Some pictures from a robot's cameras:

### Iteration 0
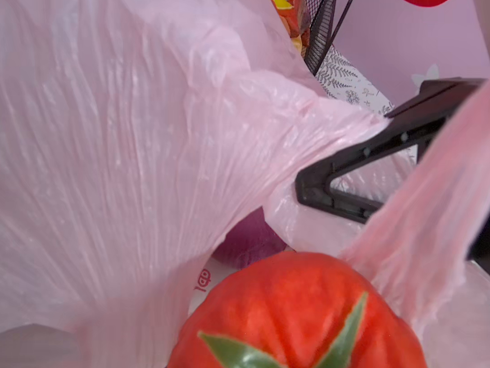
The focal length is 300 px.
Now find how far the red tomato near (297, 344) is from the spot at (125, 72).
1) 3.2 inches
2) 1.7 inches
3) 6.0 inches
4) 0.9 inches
1

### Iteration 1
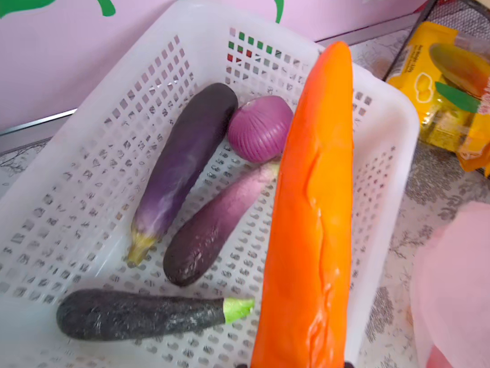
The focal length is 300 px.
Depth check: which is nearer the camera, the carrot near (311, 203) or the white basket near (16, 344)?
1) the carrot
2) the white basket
1

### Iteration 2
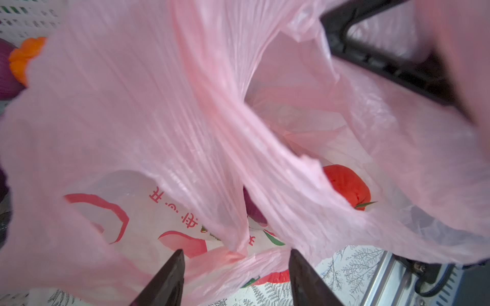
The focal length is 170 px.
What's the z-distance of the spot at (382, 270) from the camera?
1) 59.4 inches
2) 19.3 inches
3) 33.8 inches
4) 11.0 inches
4
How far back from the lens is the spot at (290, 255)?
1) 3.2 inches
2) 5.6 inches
1
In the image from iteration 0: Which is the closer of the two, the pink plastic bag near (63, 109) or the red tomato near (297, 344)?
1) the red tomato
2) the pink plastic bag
1

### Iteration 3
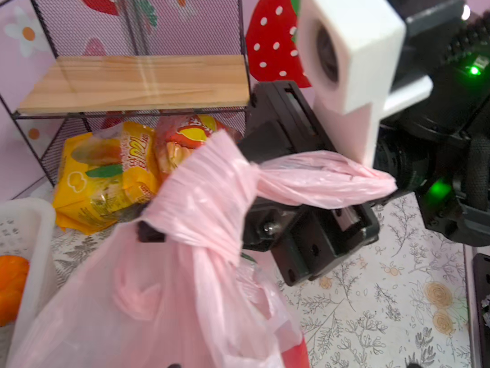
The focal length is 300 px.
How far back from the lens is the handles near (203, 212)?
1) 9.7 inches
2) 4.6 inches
2

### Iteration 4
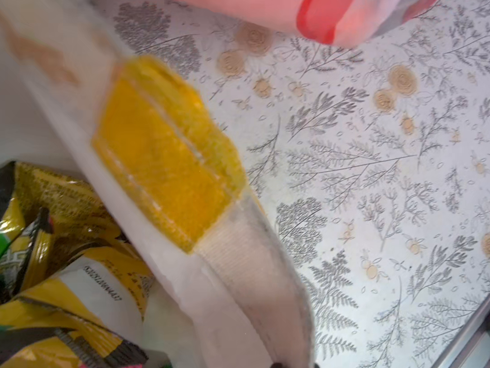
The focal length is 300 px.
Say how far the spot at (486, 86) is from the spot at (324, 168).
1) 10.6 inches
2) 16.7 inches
1
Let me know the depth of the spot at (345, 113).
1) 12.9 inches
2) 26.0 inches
1
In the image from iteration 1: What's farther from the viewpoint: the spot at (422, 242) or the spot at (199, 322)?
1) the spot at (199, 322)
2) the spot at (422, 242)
2

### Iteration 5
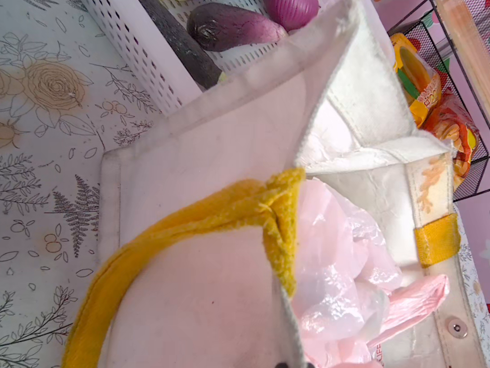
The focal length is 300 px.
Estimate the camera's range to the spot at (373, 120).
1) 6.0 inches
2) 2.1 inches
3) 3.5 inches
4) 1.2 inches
1
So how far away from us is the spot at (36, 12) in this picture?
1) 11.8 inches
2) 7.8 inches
1
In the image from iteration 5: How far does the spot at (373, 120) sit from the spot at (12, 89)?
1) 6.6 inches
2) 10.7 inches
2
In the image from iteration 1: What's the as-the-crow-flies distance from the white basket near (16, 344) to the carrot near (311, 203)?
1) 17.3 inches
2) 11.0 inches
2
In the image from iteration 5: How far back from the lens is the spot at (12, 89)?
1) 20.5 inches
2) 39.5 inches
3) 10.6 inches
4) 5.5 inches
3
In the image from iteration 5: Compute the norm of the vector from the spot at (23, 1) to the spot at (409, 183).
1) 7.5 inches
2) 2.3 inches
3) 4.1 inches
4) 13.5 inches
4
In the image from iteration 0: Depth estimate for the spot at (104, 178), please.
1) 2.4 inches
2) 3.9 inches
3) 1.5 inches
2
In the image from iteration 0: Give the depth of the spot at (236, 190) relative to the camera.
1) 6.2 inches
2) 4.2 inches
2
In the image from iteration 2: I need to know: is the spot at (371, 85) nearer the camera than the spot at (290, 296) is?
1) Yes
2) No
1
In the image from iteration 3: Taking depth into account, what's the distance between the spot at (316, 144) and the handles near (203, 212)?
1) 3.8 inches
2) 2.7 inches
2
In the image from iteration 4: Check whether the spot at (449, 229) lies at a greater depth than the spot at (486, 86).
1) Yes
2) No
2
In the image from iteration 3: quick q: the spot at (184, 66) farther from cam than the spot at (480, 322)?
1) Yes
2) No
1
